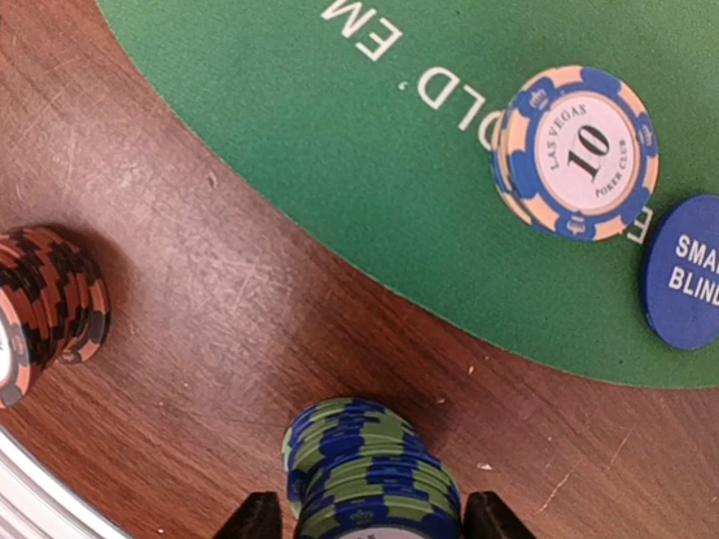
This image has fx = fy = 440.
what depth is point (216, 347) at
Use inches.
4.6 inches

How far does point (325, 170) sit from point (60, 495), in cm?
16.3 centimeters

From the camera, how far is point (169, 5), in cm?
9.5 centimeters

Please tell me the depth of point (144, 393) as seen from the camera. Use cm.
12.1 centimeters

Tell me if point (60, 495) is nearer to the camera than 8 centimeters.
no

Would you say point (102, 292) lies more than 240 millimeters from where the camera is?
no

